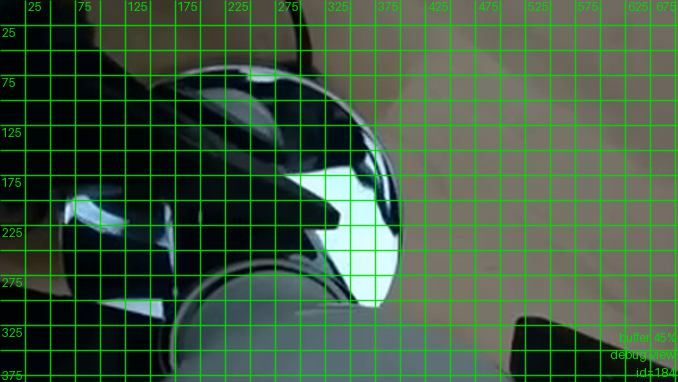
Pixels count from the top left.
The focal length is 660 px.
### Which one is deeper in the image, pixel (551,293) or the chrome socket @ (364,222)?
pixel (551,293)

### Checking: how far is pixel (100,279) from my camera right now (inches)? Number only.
7.0

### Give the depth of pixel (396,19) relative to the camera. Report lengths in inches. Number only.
7.8

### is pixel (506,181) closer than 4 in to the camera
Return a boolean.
False

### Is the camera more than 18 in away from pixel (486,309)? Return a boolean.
False

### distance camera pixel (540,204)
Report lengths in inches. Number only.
8.8

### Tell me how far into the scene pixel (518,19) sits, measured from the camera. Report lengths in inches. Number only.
8.1

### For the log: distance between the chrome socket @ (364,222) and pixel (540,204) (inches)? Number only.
2.4

